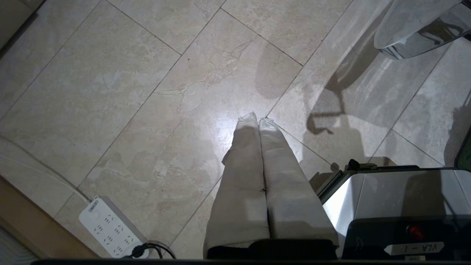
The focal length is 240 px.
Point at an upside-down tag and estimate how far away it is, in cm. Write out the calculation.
Pixel: (413, 248)
Endpoints: (385, 251), (443, 247)
Apparent span = √((443 − 385)² + (251 − 247)²) = 58 px
Real span ≈ 11.4 cm
Distance = focal length × real span / apparent span = 240 × 11.4 / 58 = 47.2 cm
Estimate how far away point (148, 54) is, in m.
0.770
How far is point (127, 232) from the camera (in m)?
0.703
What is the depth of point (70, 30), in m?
0.779
